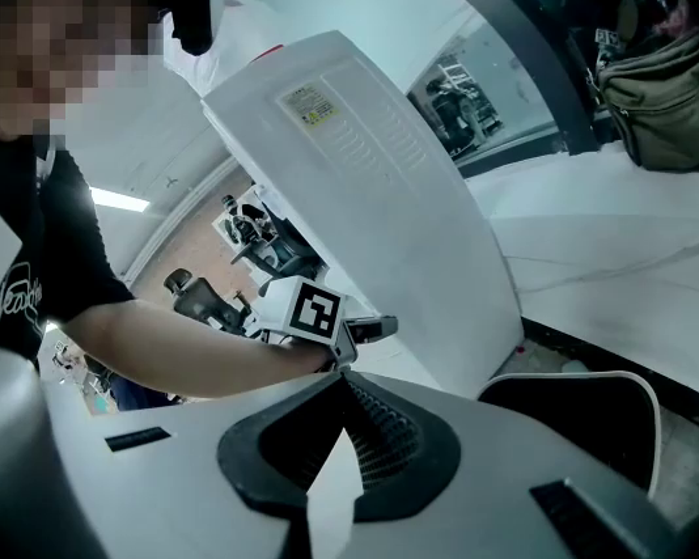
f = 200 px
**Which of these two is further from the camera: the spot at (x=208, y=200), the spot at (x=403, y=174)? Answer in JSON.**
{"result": "spot at (x=208, y=200)"}

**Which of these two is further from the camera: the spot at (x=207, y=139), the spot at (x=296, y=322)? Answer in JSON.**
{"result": "spot at (x=207, y=139)"}

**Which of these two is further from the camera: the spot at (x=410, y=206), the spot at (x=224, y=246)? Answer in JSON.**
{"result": "spot at (x=224, y=246)"}

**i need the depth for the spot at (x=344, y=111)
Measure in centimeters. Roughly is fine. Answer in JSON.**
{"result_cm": 23}

